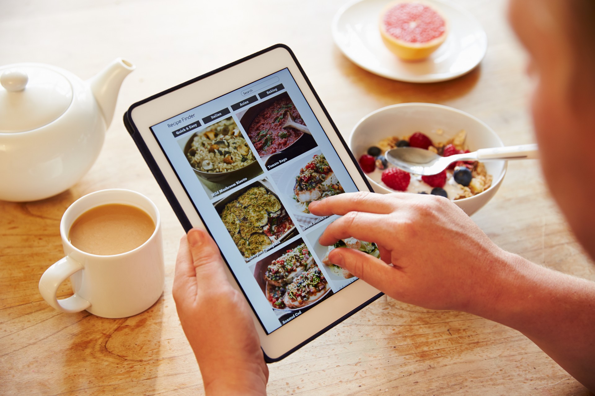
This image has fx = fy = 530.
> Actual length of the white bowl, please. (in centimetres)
16.3 centimeters
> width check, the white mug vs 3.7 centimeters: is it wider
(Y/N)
Y
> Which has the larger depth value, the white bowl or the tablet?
The white bowl
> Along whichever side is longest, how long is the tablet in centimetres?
21.7 centimeters
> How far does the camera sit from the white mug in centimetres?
39.4 centimeters
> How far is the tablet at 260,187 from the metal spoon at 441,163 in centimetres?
22.3 centimeters
